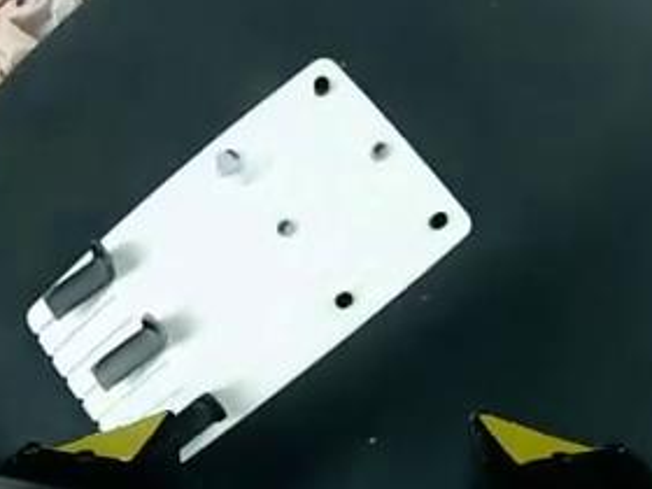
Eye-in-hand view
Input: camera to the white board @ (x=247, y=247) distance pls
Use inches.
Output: 12.7 inches
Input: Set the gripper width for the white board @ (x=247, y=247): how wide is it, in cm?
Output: 15.9 centimeters
